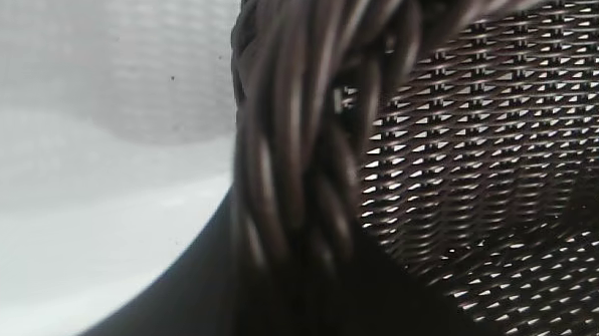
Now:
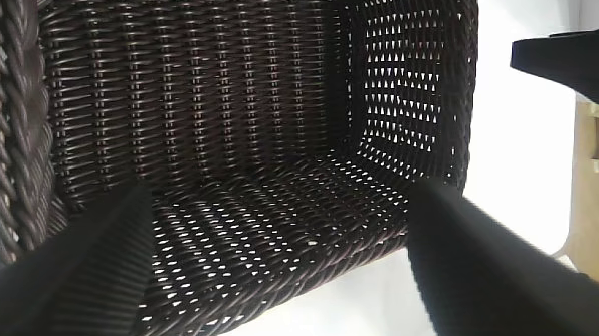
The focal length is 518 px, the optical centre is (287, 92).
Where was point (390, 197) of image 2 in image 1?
out of view
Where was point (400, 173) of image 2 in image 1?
out of view
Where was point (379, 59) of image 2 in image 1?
out of view
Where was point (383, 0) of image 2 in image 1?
out of view
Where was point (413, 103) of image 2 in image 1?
out of view
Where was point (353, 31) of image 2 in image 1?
out of view
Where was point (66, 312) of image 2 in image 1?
on the gripper
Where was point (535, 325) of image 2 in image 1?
on the gripper
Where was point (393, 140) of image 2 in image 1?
out of view
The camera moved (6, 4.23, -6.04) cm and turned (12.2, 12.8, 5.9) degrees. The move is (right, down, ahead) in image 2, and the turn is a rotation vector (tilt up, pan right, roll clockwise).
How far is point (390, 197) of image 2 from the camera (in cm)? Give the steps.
Same point in image 1: out of view, so can't triangulate
Depth by eye ≈ 35.7 cm
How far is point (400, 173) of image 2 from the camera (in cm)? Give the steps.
Same point in image 1: out of view, so can't triangulate
Depth by eye ≈ 37.8 cm
